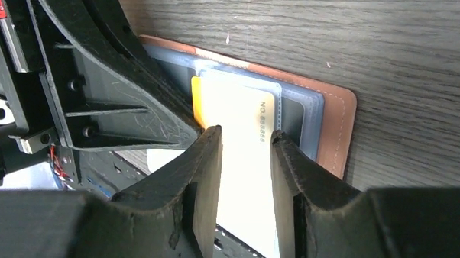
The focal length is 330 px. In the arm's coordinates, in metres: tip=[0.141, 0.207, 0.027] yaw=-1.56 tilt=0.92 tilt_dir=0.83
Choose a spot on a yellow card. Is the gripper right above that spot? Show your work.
Yellow card: at (232, 106)
Going straight down, the gripper lands at: (263, 129)
Error right in the picture ≈ -0.019 m
Error up in the picture ≈ 0.007 m
Picture right, in the arm's axes = (cos(yaw), sin(yaw)) = (cos(-1.56), sin(-1.56)) = (0.011, -1.000)
Picture up, in the arm's axes = (-sin(yaw), cos(yaw)) = (1.000, 0.011)
Move = error right * picture right + error up * picture up = -0.019 * (0.011, -1.000) + 0.007 * (1.000, 0.011) = (0.007, 0.019) m
New position = tip + move = (0.141, 0.207) + (0.007, 0.019) = (0.148, 0.226) m
Length of the move = sqrt(0.007^2 + 0.019^2) = 0.02025 m
Lined up (within 0.02 m)? 0.02025 >= 0.02, so no
